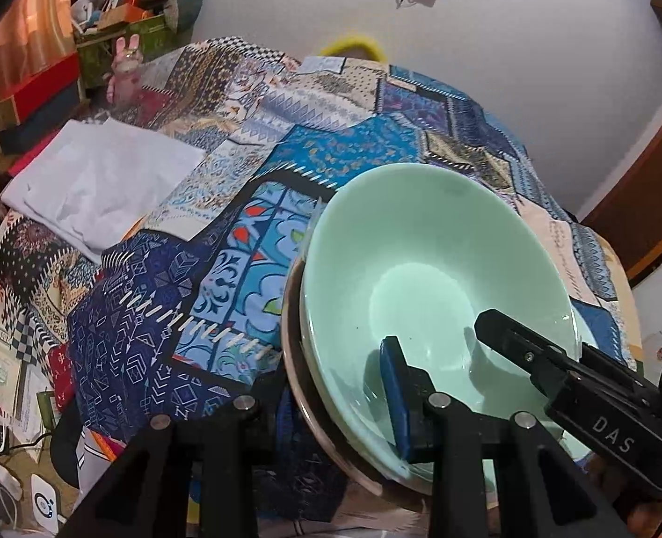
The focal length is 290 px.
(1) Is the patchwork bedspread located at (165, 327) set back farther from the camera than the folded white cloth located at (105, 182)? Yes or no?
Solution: No.
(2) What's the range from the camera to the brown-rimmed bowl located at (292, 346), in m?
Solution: 0.090 m.
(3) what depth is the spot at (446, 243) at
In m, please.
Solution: 0.150 m.
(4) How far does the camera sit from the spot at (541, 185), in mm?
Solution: 554 mm.
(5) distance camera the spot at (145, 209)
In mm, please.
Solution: 387 mm.
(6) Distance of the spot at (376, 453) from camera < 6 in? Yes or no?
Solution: Yes.
